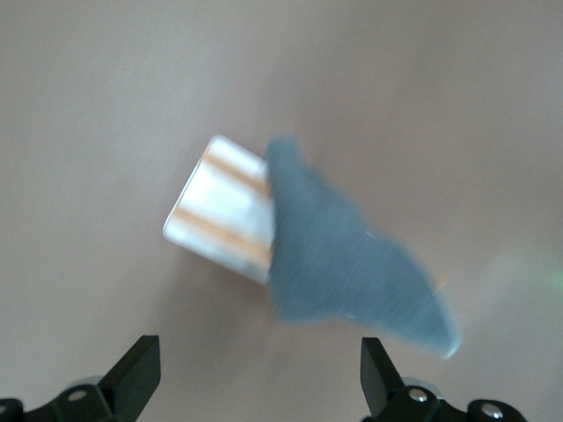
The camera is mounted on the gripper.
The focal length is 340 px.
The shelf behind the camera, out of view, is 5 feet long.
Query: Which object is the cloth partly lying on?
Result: A white object with orange stripes
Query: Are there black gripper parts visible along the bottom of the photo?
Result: Yes, there are two of them.
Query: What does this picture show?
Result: A blue-grey cloth partly covers a white object with orange stripes on a plain greyish-brown surface, with two black gripper fingers at the bottom edge.
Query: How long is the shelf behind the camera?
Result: 5 feet
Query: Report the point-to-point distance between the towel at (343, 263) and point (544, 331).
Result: 0.386 meters
